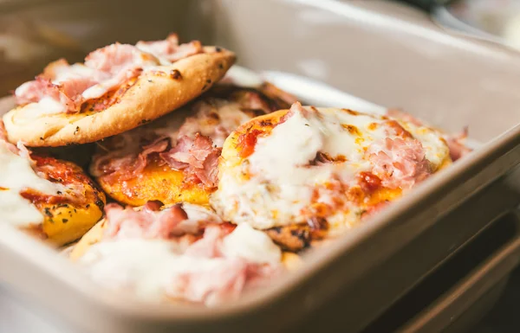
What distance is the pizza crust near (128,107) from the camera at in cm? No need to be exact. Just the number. 37
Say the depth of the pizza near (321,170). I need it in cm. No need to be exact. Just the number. 34
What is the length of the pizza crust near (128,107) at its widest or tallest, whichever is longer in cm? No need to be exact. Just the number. 11
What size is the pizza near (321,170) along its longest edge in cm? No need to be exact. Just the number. 10
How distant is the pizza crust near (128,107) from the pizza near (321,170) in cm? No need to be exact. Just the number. 9
